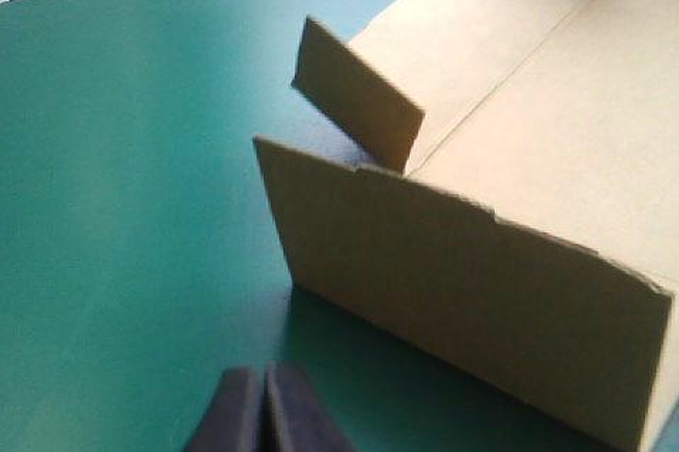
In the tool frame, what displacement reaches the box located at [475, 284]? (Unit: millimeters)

87 millimetres right, 45 millimetres down, 152 millimetres forward

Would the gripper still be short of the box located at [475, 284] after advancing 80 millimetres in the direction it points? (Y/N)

Y

